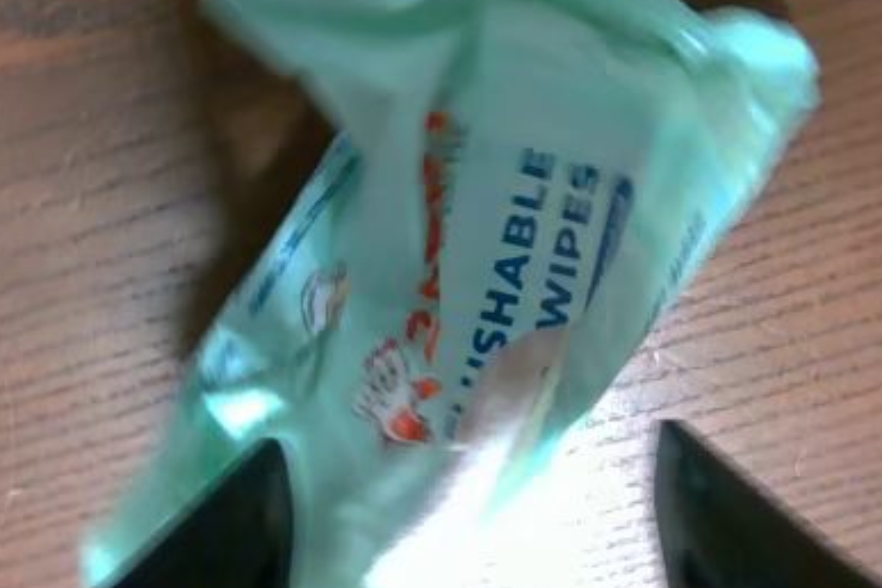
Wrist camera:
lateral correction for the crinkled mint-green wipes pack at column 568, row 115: Right.
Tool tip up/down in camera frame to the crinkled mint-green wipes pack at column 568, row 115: Up.
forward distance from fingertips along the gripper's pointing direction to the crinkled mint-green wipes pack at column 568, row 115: 0.011 m.
